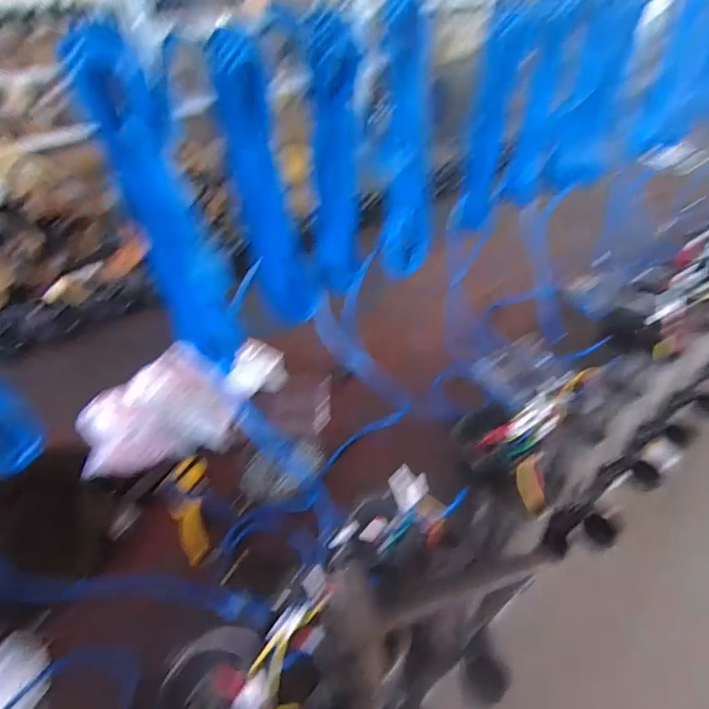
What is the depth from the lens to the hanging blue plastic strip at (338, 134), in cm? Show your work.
Opposite edges: (334, 10), (334, 292)
True size parallel to the image plane ≈ 35.3 cm
Apparent size = 292 - 10 = 282 px
Focal length ≈ 470 px
Depth = focal length * true size / apparent size = 470 * 35.3 / 282 = 58.8 cm
